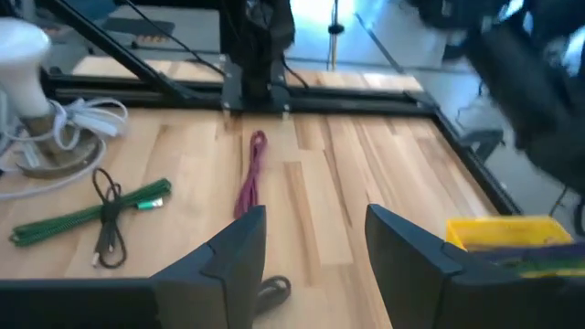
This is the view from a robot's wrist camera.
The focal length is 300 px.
<question>Guess how far the surface at [571, 134] is from the lens. Round it.</question>
<answer>23 centimeters</answer>
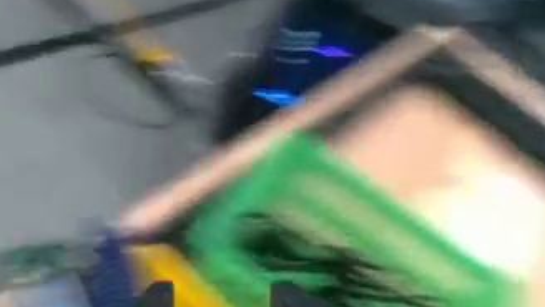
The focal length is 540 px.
<question>Guess how far the surface at [133, 115] is from the lens. Round it.</question>
<answer>165 centimeters</answer>
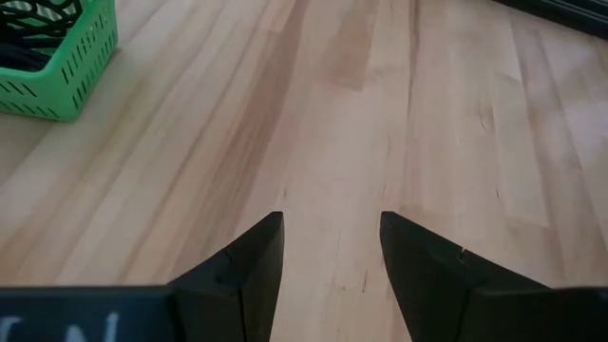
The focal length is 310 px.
<question>Guess how far the surface at [308, 256] is from the lens. Round it.</question>
<answer>20 centimeters</answer>
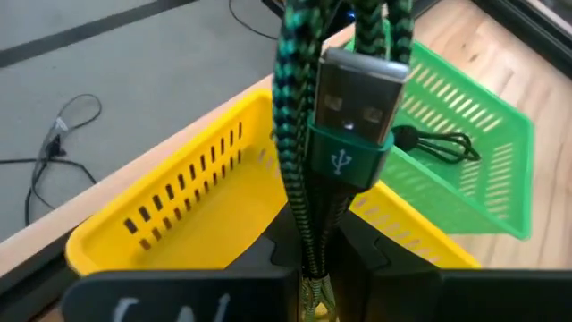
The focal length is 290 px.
<question>Guess how far the surface at [133, 195] is from the lens. Round it.</question>
<answer>11 centimeters</answer>
